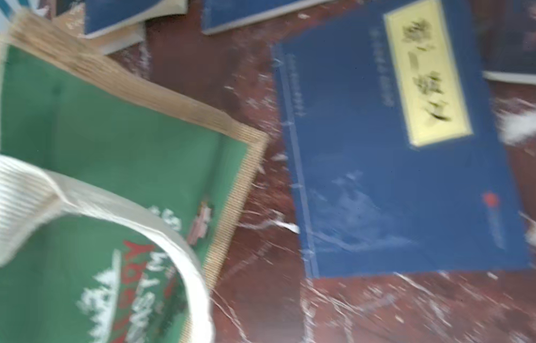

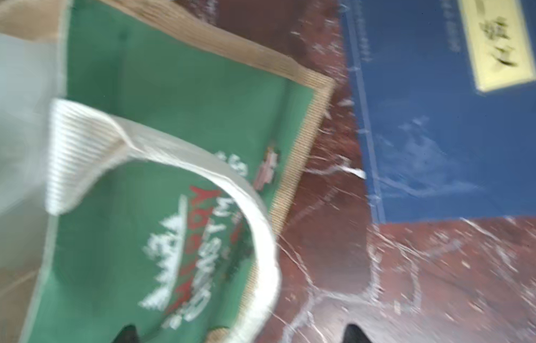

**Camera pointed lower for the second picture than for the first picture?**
yes

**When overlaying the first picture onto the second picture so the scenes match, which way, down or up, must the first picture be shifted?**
up

